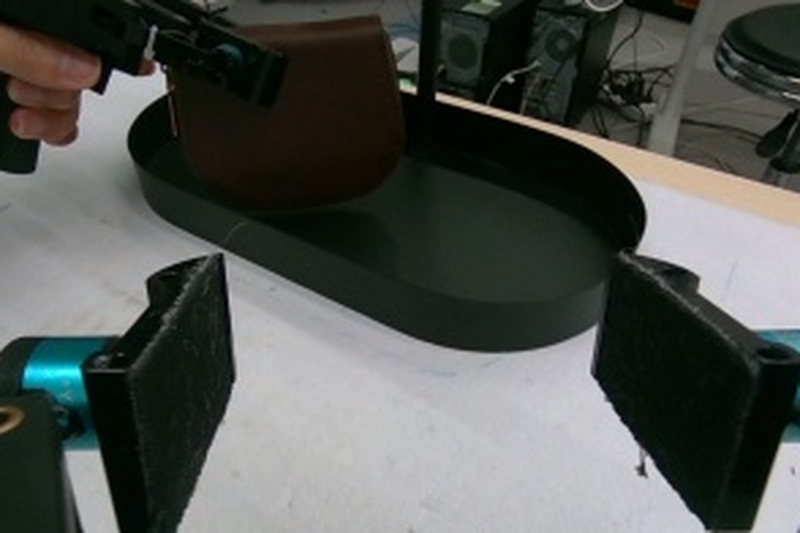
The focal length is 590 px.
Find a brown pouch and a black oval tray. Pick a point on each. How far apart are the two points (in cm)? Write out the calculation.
Brown pouch: at (292, 156), depth ≈ 29.7 cm
Black oval tray: at (466, 254), depth ≈ 30.6 cm
Offset across the image ≈ 10.1 cm
Depth offset = 30.6 - 29.7 = 0.9 cm
Distance = √(offset across the image² + depth offset²) = √(10.1² + 0.9²) = 10.1 cm
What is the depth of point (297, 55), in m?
0.274
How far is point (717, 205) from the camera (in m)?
0.338
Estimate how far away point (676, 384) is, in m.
0.090
